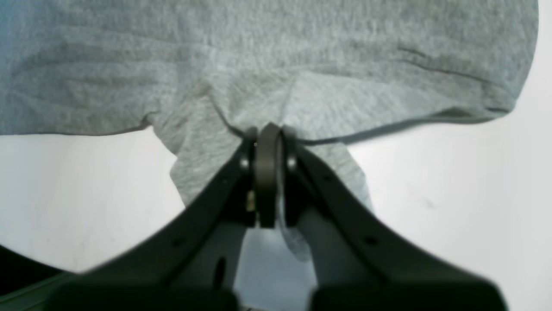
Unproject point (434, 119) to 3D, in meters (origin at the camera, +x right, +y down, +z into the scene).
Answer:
(0.099, -0.023, 0.150)

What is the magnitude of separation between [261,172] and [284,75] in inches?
3.27

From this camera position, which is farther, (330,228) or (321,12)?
(321,12)

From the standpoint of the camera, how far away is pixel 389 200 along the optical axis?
15.1 cm

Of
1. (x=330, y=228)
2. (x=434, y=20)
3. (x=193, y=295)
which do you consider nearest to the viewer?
(x=193, y=295)

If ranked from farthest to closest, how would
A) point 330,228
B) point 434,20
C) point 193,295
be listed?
point 434,20 > point 330,228 > point 193,295

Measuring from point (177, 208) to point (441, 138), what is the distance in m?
0.181

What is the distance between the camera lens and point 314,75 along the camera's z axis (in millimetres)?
147

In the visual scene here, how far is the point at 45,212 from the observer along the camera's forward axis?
0.177m

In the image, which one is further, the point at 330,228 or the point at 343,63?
the point at 343,63

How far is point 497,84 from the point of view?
5.22 inches

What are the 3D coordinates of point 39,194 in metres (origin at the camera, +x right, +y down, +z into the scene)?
(-0.182, 0.030, 0.178)

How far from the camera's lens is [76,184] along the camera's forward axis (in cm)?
17.5

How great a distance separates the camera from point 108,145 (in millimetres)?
174

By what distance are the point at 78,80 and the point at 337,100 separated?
0.191 m

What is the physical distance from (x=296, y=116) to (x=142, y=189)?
0.401ft

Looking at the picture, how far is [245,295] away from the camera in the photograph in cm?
15.8

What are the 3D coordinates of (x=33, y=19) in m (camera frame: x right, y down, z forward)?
(-0.195, -0.109, 0.184)

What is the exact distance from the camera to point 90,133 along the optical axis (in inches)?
6.82

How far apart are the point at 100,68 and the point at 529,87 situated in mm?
291

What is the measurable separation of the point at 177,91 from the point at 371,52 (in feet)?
0.414

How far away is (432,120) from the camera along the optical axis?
15.0 centimetres
